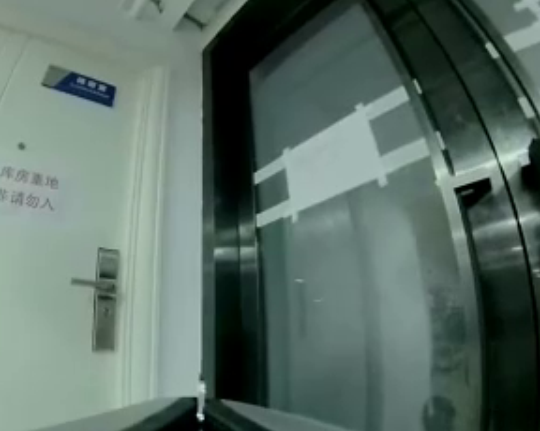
the depth at pixel 310,30? A rough figure will do.
Roughly 111 cm
Guess how far pixel 225,208 is from the lens. A rough figure will do.
Roughly 110 cm
Estimate the distance from the camera to pixel 87,133. A rough figure will do.
Roughly 85 cm
I'd like the distance from the camera to pixel 212,383. A rough figure will do.
Roughly 83 cm
